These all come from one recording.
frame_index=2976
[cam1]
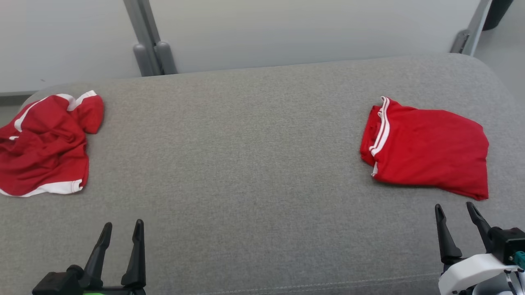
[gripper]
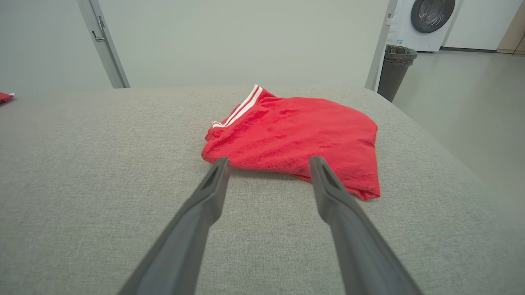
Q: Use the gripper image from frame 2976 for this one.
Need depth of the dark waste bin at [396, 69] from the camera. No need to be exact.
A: 45 in
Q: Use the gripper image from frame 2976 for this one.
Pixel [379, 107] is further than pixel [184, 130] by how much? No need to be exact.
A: 4 in
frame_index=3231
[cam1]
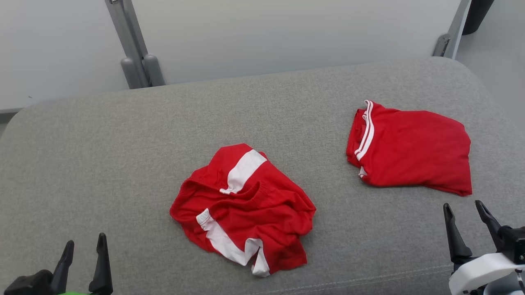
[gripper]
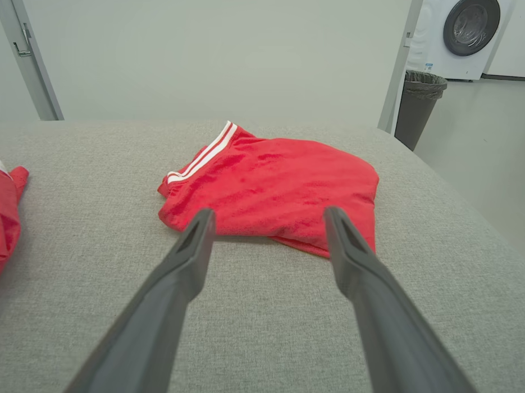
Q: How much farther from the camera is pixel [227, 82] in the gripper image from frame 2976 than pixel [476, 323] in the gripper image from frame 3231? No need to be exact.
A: 22 in
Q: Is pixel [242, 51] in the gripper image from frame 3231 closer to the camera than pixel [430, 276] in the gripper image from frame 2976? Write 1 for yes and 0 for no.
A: 0
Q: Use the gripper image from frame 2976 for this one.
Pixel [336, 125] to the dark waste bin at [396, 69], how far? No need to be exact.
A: 46 in
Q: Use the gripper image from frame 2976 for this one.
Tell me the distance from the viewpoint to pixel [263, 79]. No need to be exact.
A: 30 in
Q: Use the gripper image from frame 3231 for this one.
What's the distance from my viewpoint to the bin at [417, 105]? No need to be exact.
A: 48 in
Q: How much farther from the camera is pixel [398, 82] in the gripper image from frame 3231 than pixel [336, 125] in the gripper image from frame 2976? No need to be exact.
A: 19 in
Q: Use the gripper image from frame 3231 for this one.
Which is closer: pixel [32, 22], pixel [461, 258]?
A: pixel [461, 258]
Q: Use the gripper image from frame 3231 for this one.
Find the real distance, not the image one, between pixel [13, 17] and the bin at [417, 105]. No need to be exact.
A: 56 in
